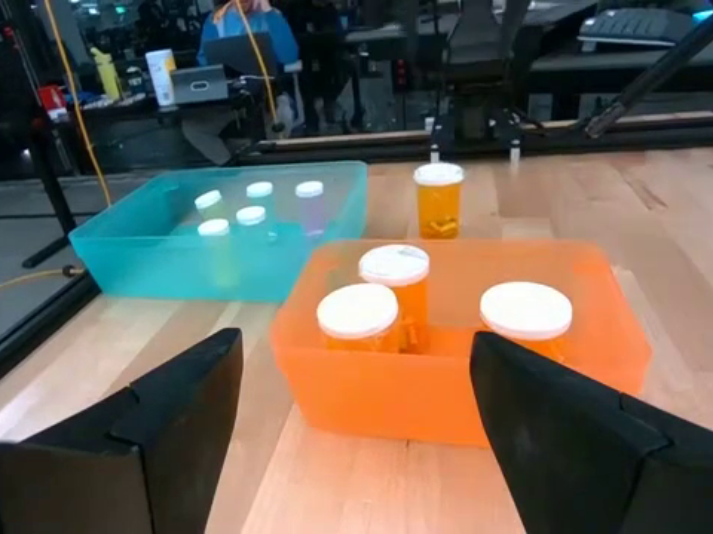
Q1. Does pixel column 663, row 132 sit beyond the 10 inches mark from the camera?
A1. Yes

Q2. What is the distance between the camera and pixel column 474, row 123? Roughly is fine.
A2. Approx. 68 centimetres

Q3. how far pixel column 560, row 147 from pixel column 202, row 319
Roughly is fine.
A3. Approx. 53 centimetres

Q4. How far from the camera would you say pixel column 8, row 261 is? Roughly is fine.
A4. Approx. 259 centimetres

